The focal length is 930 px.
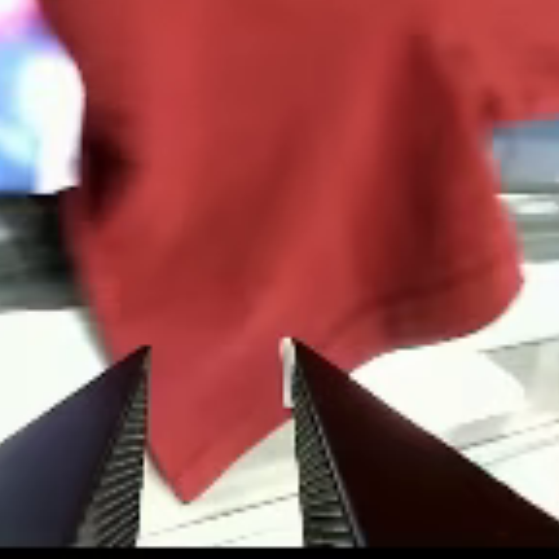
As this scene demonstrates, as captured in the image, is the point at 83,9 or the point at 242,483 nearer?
the point at 83,9

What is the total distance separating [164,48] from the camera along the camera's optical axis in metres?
0.249

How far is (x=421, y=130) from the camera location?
31.5 centimetres

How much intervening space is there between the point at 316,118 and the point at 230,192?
36mm

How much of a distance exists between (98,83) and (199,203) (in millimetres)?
52

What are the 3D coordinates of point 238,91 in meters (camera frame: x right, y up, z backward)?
(-0.012, 0.055, -0.271)

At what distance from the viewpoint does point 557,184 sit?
39.3cm

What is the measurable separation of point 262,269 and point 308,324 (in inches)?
1.44

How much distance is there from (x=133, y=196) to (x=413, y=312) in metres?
0.127

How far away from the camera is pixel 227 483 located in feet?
1.132

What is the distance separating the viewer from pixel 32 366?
27.0 centimetres

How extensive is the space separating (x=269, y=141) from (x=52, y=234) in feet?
0.240

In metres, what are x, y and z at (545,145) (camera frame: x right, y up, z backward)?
(0.105, 0.053, -0.377)

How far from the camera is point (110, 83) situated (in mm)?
245

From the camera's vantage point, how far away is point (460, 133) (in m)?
0.318

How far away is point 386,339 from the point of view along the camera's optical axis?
1.151ft

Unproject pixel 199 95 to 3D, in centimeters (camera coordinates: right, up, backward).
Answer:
(-2.3, 5.3, -26.3)

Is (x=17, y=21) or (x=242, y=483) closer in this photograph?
(x=17, y=21)

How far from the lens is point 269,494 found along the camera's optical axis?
14.35 inches

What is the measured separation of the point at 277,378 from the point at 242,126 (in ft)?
0.313
